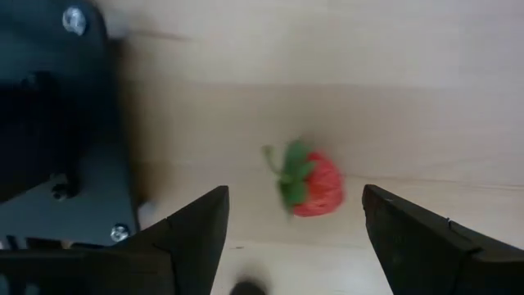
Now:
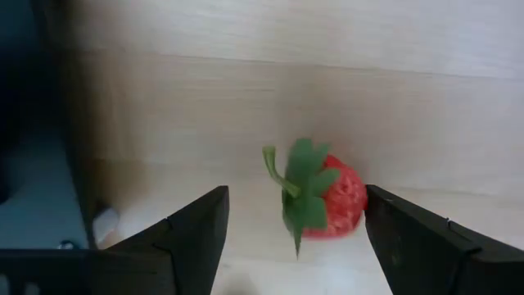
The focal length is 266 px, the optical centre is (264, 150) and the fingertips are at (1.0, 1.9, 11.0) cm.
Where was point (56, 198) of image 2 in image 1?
[112, 192]
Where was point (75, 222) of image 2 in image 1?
[126, 210]
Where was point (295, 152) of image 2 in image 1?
[290, 150]
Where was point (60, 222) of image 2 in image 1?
[114, 210]
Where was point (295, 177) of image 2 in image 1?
[288, 169]
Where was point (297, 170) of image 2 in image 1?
[289, 163]
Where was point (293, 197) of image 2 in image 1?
[286, 184]
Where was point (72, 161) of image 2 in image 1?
[125, 163]
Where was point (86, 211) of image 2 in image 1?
[133, 202]
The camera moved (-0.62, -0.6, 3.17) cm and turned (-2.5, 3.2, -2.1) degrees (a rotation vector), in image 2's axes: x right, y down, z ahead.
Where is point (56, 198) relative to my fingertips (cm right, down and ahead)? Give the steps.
In image 1: (112, 192)
Lens distortion: small
Corrected for the turn = (112, 192) rotated by (2.5, -3.2, 2.1) degrees = (91, 175)
Parallax in x = 91 − 56 = 35 px
Pixels from centre = 91 − 264 = -173 px
Depth = (focal length × move right − pixels from centre × move ahead) ÷ parallax = (266 × (-0.62) − (-173) × 3.17) ÷ 35 = (-164.92 − (-548.41)) ÷ 35 = 383.49 ÷ 35 = 11.0 cm
Right of the camera ≈ -8.8 cm
Down from the camera ≈ 2.0 cm
Offset = (right, down, depth) − fingertips = (-8.8, 2.0, 11.0) − (1.0, 1.9, 11.0) = (-9.8, 0.1, 0.0) cm
Between the fingers? no
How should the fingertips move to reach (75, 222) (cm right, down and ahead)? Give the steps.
In image 1: (126, 210)
Lens distortion: small
Corrected for the turn = (126, 210) rotated by (2.5, -3.2, 2.1) degrees = (106, 194)
Parallax in x = 106 − 75 = 31 px
Pixels from centre = 106 − 264 = -158 px
Depth = (focal length × move right − pixels from centre × move ahead) ÷ parallax = (266 × (-0.62) − (-158) × 3.17) ÷ 31 = (-164.92 − (-500.86)) ÷ 31 = 335.94 ÷ 31 = 10.8 cm
Right of the camera = (x − centre x) × depth ÷ focal length = (75 − 264) × 10.8 ÷ 266 = -7.7 cm
Down from the camera = (y − centre y) × depth ÷ focal length = (222 − 150) × 10.8 ÷ 266 = 2.9 cm
Offset = (right, down, depth) − fingertips = (-7.7, 2.9, 10.8) − (1.0, 1.9, 11.0) = (-8.7, 1.0, -0.2) cm
Between the fingers? no
